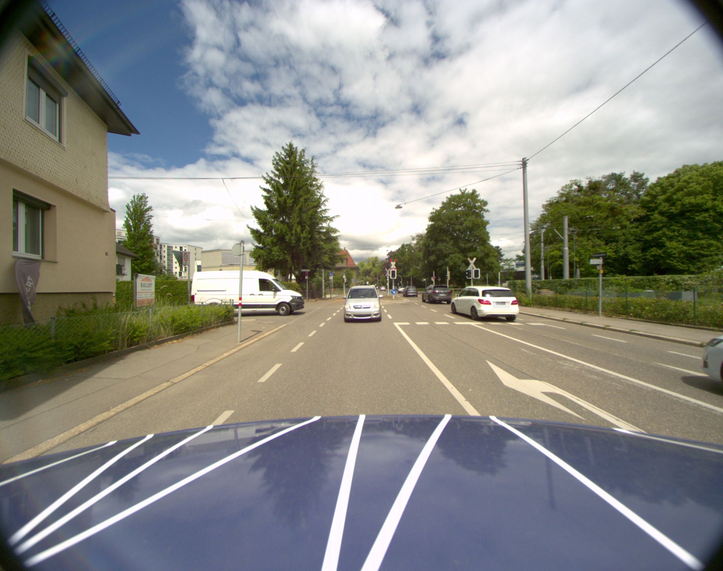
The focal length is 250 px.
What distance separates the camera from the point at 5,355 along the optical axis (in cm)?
397

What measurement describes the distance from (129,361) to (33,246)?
12.4ft

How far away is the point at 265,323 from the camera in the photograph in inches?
456

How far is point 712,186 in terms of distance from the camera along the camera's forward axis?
1205 inches

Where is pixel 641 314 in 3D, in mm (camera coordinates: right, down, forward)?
(11363, 1057, 10349)

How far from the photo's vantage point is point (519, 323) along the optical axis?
10663 millimetres

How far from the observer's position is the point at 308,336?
8.86m

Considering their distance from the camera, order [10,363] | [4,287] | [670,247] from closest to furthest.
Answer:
[10,363]
[4,287]
[670,247]

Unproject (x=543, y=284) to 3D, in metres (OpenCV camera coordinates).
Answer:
(15.79, -0.31, 22.18)

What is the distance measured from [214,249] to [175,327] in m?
63.3

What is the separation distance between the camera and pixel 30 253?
240 inches

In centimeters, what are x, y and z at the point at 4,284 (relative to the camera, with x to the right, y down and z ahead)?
(-714, -7, 506)

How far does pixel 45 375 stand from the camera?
406 centimetres

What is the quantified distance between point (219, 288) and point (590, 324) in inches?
686

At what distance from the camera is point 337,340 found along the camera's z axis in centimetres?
805

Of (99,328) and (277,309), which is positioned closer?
(99,328)

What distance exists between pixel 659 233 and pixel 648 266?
436 centimetres

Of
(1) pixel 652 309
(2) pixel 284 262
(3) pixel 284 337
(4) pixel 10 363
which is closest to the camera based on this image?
(4) pixel 10 363

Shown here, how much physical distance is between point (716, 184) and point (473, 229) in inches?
1051

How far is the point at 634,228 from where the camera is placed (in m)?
38.3

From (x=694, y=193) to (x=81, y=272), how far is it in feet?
181

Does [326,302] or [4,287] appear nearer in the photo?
[4,287]

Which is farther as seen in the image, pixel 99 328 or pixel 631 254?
pixel 631 254
